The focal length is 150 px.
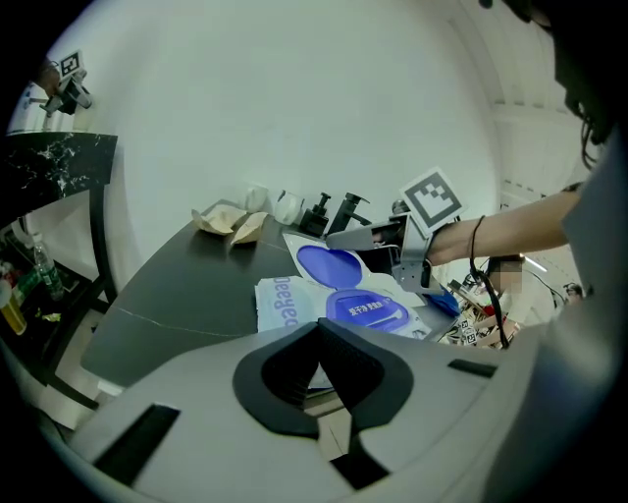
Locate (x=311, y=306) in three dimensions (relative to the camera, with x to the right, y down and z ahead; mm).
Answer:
(-3, 49, 125)

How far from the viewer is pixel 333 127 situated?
0.40 m

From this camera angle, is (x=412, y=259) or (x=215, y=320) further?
(x=412, y=259)

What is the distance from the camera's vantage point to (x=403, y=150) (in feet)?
1.71

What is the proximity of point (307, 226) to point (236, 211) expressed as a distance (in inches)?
9.47

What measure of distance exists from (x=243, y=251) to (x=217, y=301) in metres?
0.10

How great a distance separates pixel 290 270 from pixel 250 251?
68mm

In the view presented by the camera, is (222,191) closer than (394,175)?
Yes

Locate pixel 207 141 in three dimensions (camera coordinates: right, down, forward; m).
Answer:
(-0.293, -0.297, 0.298)

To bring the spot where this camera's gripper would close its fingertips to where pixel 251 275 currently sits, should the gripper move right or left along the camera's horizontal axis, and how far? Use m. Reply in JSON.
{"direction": "left", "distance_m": 0.083}

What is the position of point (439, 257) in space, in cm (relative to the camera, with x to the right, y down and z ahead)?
(15.1, 0.9, 14.9)

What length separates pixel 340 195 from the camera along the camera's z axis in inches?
20.63

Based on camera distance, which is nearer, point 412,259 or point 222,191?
point 412,259

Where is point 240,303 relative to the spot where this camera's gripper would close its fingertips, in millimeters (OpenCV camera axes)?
(-76, -5, 14)

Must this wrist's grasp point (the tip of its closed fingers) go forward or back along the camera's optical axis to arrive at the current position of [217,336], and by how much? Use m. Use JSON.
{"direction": "back", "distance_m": 0.023}

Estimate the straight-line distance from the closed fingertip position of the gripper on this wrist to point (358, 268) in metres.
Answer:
0.13

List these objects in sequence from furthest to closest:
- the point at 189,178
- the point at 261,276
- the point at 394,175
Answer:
the point at 394,175
the point at 189,178
the point at 261,276

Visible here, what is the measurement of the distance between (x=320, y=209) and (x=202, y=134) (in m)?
0.42

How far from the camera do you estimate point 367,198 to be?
572 millimetres

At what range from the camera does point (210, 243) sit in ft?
0.59

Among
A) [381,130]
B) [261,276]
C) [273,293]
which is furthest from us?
[381,130]

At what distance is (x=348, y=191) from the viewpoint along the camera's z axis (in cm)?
52.7

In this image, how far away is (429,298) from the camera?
0.41 metres

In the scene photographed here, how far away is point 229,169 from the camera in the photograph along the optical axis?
0.36 meters

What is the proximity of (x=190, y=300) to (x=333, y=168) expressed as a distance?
1.694 ft

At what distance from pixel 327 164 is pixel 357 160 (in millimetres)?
125

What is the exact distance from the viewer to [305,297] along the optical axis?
13.1 cm
